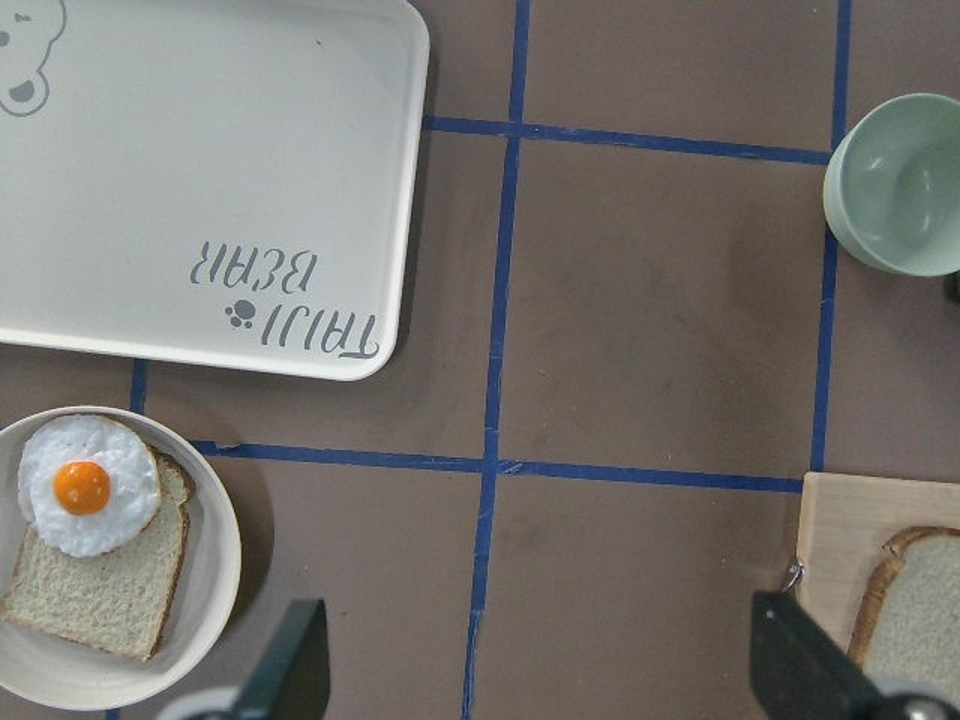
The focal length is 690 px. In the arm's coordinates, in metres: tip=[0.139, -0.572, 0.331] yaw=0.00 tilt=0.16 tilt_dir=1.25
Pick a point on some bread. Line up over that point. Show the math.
Bread: pixel (905, 638)
Spot straight below the gripper: (479, 471)
Error right in the picture: about 0.294 m
Error up in the picture: about -0.120 m
Picture right, in the arm's axes = (cos(yaw), sin(yaw)) = (cos(0.00), sin(0.00)) = (1.000, 0.000)
Picture up, in the arm's axes = (-sin(yaw), cos(yaw)) = (0.000, 1.000)
Move = error right * picture right + error up * picture up = 0.294 * (1.000, 0.000) + (-0.120) * (0.000, 1.000) = (0.294, -0.120) m
Target = tip + move = (0.139, -0.572) + (0.294, -0.120) = (0.433, -0.692) m
Length of the move = sqrt(0.294^2 + (-0.120)^2) = 0.318 m
Already lined up (within 0.02 m)? 0.318 >= 0.02, so no
